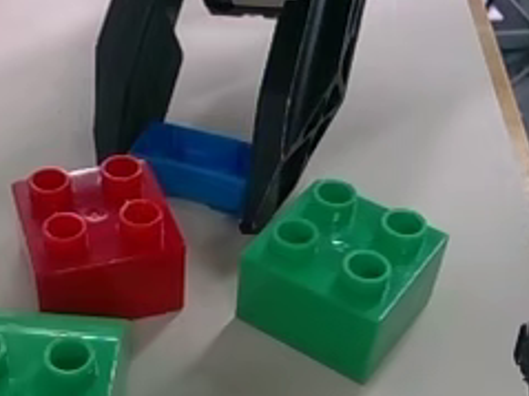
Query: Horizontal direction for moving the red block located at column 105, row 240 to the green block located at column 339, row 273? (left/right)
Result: right
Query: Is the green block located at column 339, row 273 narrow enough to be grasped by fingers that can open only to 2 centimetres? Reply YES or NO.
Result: NO
